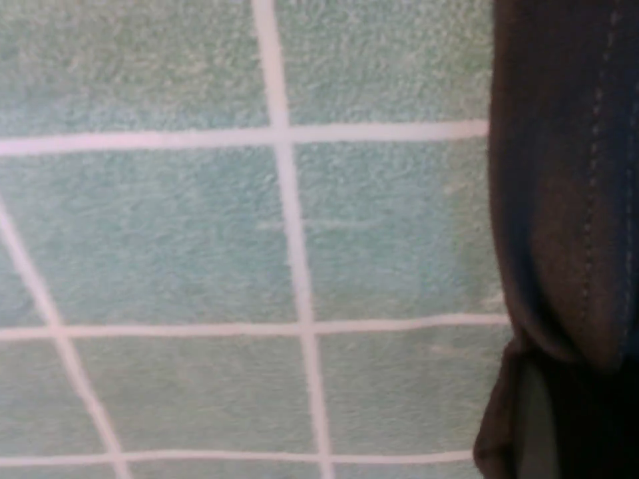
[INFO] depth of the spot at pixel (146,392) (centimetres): 12.8
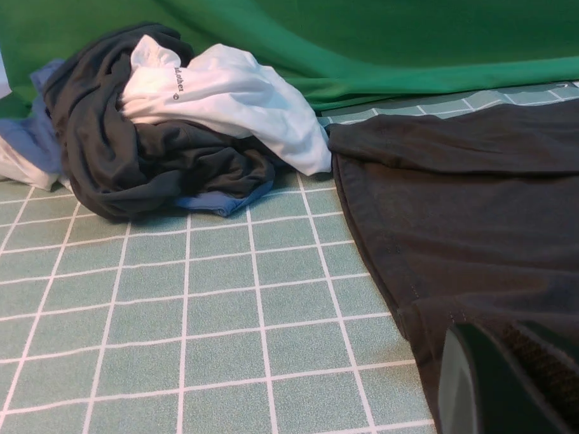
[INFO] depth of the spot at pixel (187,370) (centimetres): 31.7
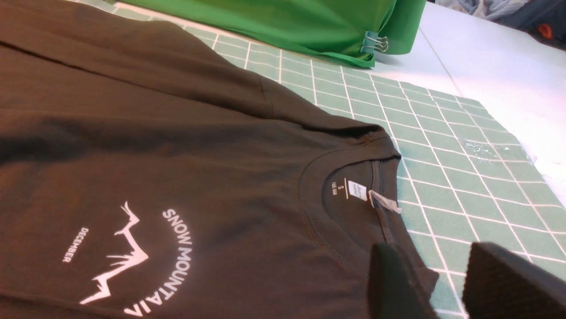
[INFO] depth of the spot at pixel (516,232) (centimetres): 43.0
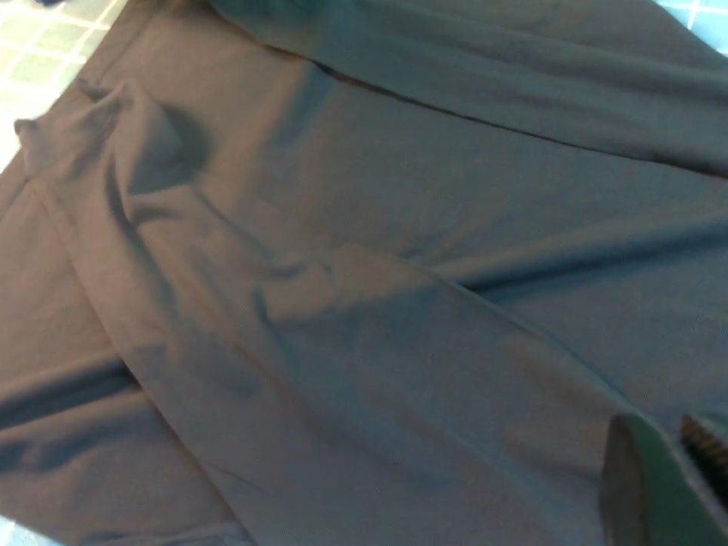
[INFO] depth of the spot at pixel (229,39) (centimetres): 58.7
